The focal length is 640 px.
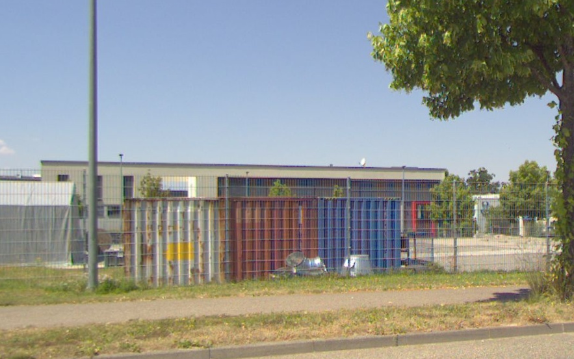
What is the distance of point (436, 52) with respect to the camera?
8029 millimetres

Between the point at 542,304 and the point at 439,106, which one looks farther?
the point at 439,106

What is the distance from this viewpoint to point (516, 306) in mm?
7502

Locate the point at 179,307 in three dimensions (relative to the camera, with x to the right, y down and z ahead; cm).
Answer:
(-140, 168, 906)

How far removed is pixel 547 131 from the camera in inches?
329

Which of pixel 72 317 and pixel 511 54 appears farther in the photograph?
pixel 72 317

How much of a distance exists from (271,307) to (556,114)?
14.9ft

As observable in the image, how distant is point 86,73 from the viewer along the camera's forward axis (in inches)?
452

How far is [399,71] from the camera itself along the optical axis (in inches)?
325

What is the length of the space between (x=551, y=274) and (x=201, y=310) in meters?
4.56

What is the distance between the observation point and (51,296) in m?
10.3

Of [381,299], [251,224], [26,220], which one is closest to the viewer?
[381,299]

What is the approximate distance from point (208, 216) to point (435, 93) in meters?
9.58

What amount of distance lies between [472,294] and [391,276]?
10.5 feet

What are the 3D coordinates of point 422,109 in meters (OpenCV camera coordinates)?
(1.89, -0.94, 8.74)

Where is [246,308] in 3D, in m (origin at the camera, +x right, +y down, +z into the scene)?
(-0.50, 1.60, 8.46)

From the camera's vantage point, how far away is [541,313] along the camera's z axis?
7167mm

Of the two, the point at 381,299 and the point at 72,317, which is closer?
the point at 72,317

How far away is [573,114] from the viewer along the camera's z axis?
826 centimetres

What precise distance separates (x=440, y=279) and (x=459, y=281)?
14.9 inches

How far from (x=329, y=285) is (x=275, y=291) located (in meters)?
1.06

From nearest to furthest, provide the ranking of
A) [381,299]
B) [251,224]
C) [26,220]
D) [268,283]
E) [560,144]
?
1. [560,144]
2. [381,299]
3. [268,283]
4. [251,224]
5. [26,220]

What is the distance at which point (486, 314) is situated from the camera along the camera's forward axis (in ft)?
23.5
